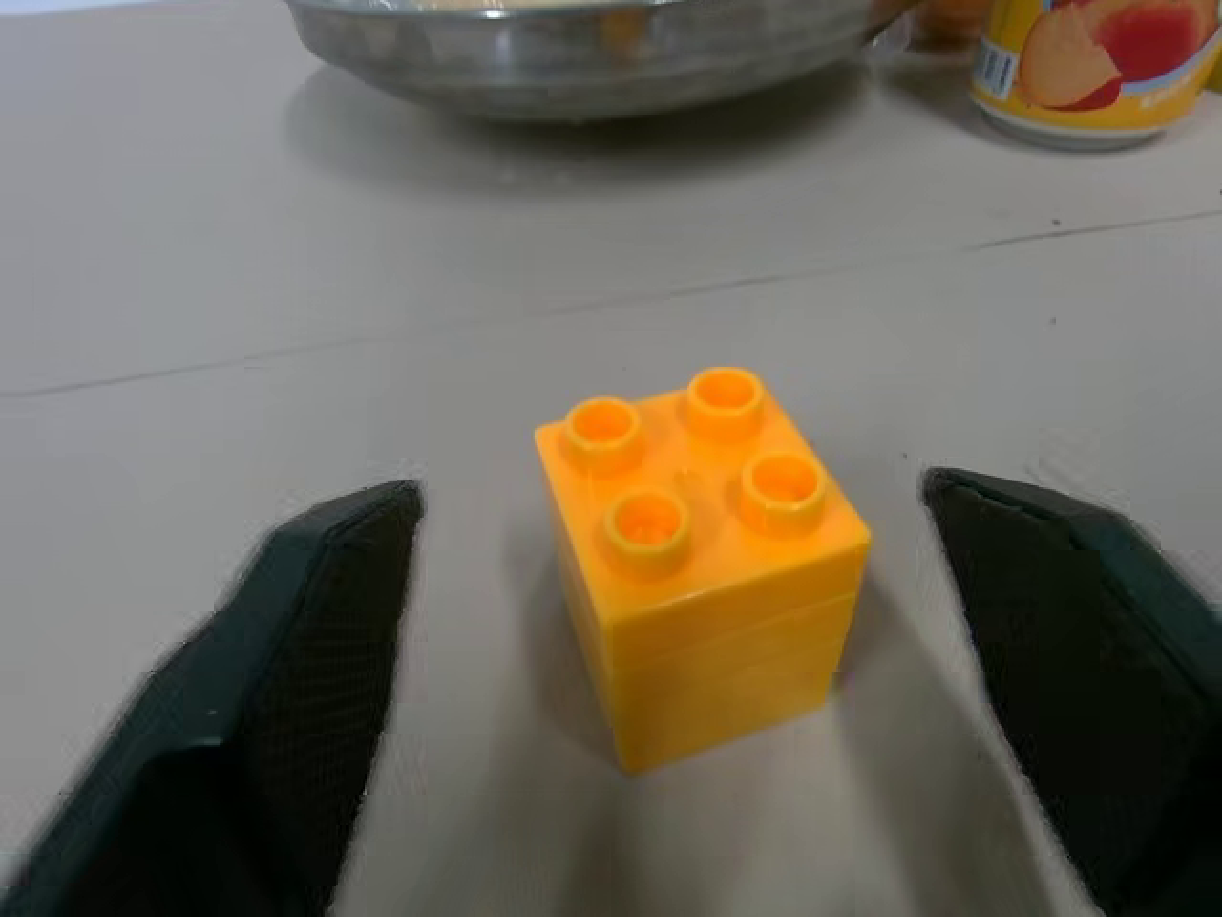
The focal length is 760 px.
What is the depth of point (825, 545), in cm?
8.6
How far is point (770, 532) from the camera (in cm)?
8.8
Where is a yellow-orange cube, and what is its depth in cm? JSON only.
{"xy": [699, 535], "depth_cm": 8.9}
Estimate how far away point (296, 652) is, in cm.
6.3
